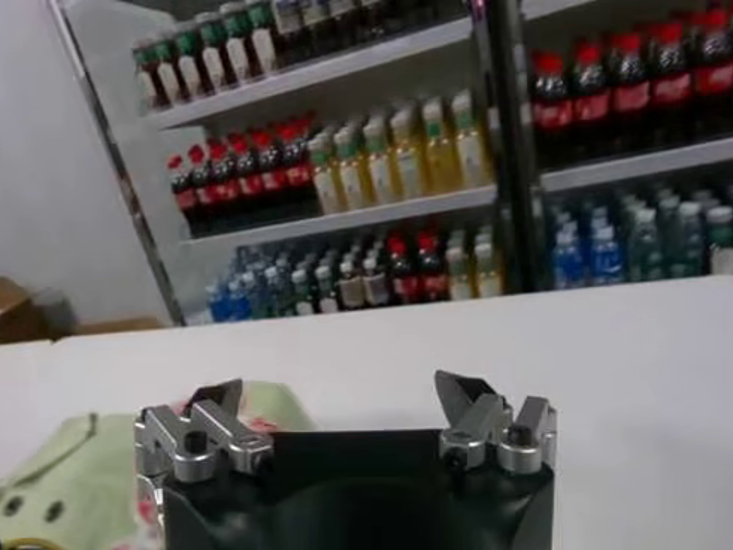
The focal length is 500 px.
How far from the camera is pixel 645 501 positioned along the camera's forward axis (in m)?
0.27

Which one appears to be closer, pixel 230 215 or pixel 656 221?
pixel 656 221

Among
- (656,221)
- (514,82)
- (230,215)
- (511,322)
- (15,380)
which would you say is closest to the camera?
(511,322)

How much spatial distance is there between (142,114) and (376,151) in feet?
2.21

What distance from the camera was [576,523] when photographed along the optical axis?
263 millimetres

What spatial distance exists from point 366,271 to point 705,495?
106.2 cm

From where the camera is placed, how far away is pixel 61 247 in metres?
2.31

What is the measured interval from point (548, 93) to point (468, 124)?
0.563 ft

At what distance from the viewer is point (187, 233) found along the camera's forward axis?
4.640 feet

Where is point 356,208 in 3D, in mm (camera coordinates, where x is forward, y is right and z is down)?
(1249, -29, -167)

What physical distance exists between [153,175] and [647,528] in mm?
1433

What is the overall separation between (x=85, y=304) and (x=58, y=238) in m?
0.36

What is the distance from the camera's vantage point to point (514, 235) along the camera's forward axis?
3.577ft

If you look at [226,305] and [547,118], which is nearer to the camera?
[547,118]

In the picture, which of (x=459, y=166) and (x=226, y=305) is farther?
(x=226, y=305)

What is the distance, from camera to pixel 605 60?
41.87 inches

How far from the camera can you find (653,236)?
1.10 meters

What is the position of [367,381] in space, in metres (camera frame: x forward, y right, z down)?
(0.421, 0.000, 0.091)

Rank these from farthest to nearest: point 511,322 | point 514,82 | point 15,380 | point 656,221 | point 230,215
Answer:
point 230,215
point 656,221
point 514,82
point 15,380
point 511,322

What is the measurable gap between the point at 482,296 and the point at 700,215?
1.579 ft

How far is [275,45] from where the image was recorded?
46.56 inches

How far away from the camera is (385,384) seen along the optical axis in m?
0.41

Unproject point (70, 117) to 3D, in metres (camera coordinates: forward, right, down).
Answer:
(2.032, -1.271, -0.677)
